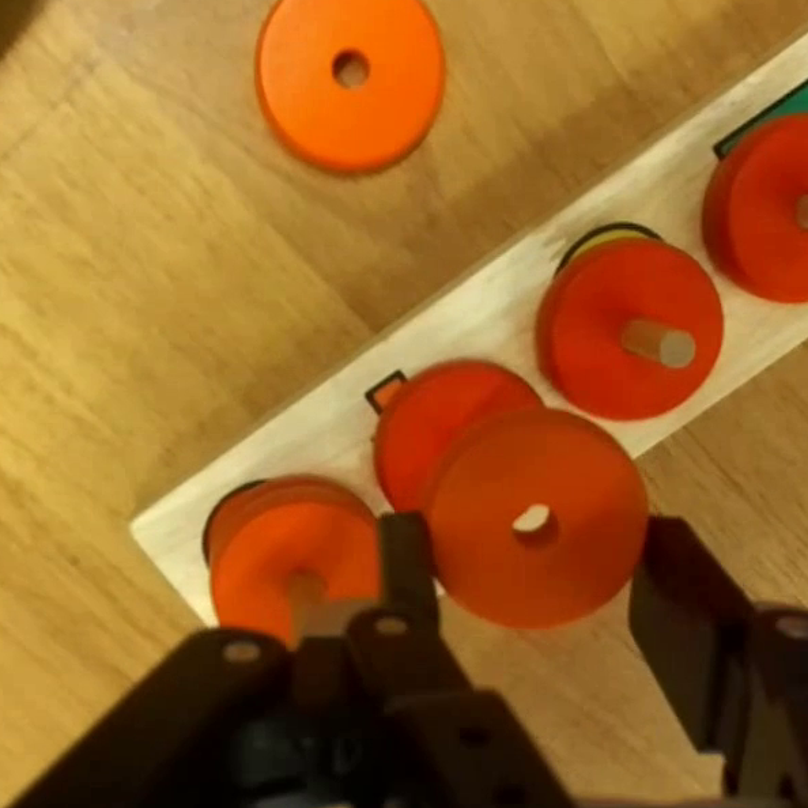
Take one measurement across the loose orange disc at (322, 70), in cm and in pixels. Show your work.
True span ≈ 3.6 cm
Edges: (256, 70), (444, 70)
Span in the image = 444 - 256 = 188 px
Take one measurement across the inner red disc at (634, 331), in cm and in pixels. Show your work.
True span ≈ 3.7 cm
Edges: (552, 280), (707, 377)
Span in the image = √((707 - 552)² + (377 - 280)²) = 183 px
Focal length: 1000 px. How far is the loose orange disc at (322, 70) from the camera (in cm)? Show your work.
Depth = focal length × true span / span in the image = 1000 × 3.6 / 188 = 19.1 cm
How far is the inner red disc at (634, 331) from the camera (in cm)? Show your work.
Depth = focal length × true span / span in the image = 1000 × 3.7 / 183 = 20.2 cm
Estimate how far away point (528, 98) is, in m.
0.206
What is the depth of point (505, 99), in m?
0.205
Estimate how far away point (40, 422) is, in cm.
21.1
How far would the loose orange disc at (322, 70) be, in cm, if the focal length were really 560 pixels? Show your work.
Depth = focal length × true span / span in the image = 560 × 3.6 / 188 = 10.7 cm
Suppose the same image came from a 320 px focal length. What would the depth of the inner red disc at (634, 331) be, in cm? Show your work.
Depth = focal length × true span / span in the image = 320 × 3.7 / 183 = 6.5 cm
